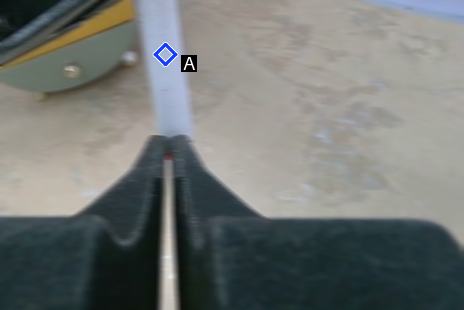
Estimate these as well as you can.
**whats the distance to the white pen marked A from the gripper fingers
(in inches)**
1.4 inches

